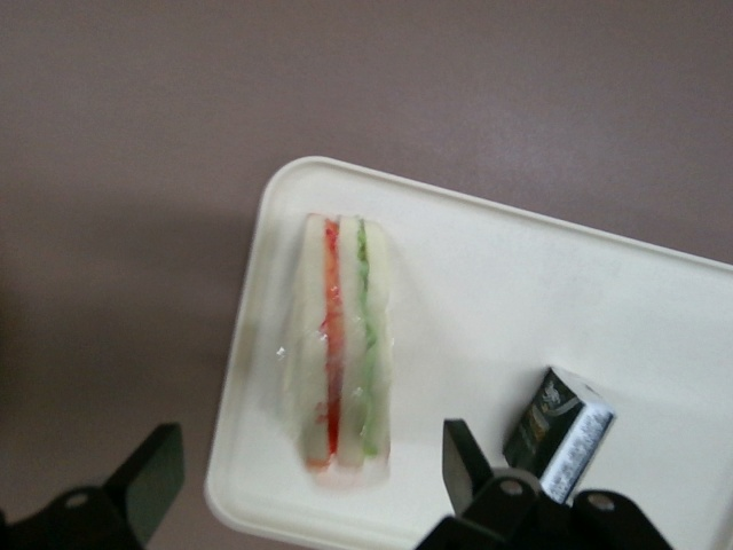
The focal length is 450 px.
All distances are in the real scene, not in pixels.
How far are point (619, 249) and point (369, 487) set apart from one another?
0.787ft

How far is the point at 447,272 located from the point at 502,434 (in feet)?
0.409

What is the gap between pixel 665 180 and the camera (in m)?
0.282

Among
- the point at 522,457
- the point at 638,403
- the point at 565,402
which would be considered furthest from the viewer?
the point at 638,403

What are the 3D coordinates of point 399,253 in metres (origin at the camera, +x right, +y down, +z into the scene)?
(0.019, -0.018, 0.292)

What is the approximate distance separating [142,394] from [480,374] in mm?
237

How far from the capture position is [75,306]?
30.1 centimetres

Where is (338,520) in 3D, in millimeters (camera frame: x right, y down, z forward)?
(-23, 178, 328)

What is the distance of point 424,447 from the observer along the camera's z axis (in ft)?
1.040

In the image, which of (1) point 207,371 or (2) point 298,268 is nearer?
(2) point 298,268

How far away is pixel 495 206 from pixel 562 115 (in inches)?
2.72

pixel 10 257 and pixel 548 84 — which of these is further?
pixel 10 257

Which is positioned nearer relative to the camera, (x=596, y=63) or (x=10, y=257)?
(x=596, y=63)

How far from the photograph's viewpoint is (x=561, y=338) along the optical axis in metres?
0.301

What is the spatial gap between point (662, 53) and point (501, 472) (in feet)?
0.927

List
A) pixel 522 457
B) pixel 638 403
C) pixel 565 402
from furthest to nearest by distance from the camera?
1. pixel 638 403
2. pixel 522 457
3. pixel 565 402

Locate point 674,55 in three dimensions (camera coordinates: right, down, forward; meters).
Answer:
(0.185, -0.137, 0.269)

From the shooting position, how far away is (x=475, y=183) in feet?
0.931

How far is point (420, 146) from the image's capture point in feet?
0.919

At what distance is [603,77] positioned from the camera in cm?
27.2

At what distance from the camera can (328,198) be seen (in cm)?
28.6

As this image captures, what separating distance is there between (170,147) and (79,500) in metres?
0.234

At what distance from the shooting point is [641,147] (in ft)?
0.914
